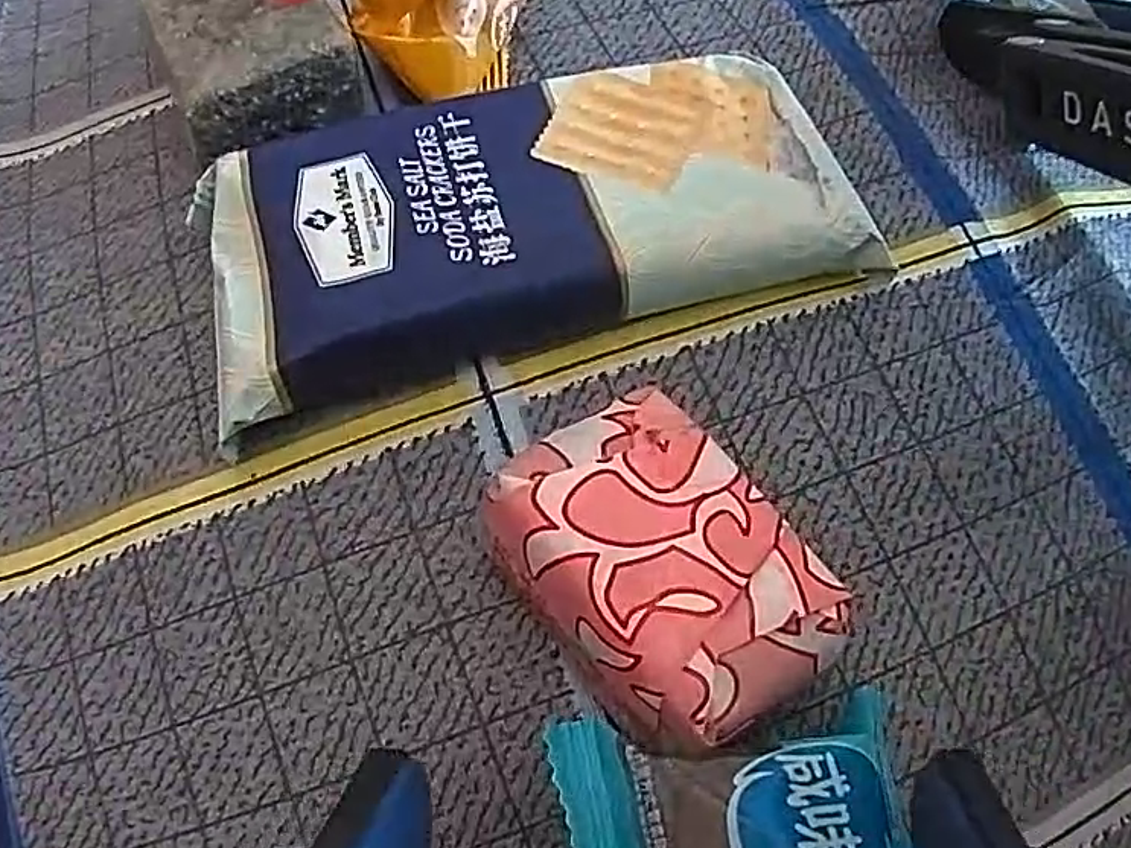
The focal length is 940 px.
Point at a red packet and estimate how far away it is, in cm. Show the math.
Pixel: (678, 586)
Edges: (544, 440), (775, 707)
Size in pixels = √((775 - 544)² + (707 - 440)²) = 353 px
Actual size ≈ 4.9 cm
Distance = focal length · actual size / size in pixels = 940 · 4.9 / 353 = 13.0 cm
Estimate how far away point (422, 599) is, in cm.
14.5
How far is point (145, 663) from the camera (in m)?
0.136
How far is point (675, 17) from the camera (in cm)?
20.2
